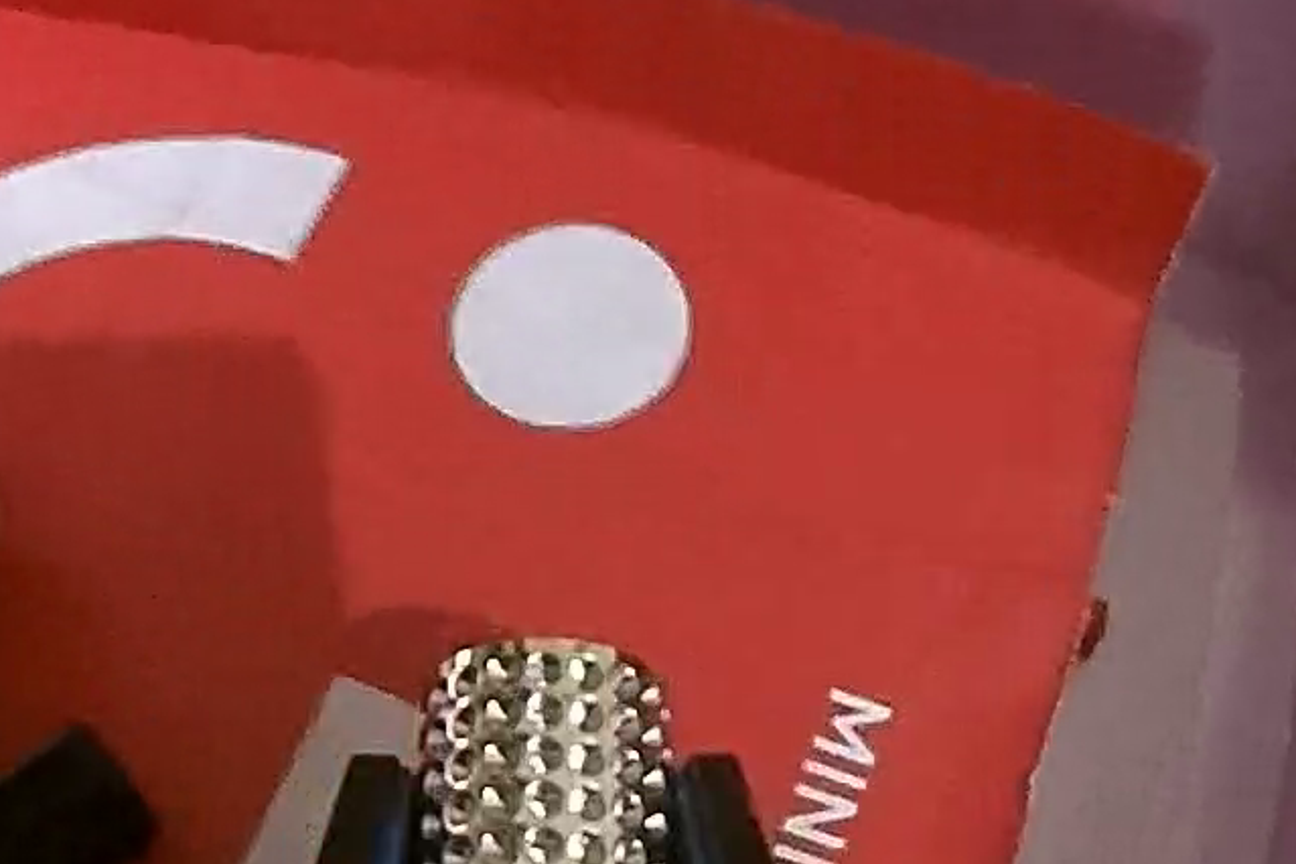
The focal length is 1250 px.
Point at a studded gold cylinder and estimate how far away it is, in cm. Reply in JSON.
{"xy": [538, 733], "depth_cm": 11.0}
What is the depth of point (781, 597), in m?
0.150
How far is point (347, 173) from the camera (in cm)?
18.3
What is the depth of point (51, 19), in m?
0.202
